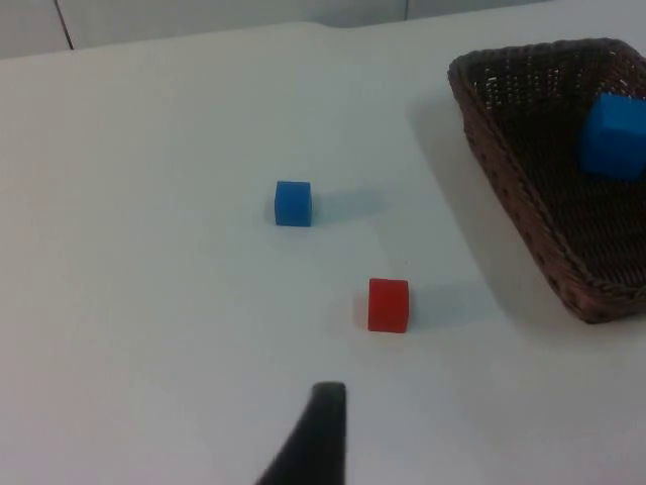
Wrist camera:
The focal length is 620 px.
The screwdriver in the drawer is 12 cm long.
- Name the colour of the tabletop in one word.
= White
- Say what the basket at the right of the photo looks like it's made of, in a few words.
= Dark brown woven material
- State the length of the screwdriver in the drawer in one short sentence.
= The screwdriver in the drawer is 12 cm long.
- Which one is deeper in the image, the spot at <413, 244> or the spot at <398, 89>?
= spot at <398, 89>
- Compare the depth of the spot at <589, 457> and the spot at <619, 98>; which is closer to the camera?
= spot at <589, 457>
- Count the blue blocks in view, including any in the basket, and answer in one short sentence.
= There are two blue blocks in view.
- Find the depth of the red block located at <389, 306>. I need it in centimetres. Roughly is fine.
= 45
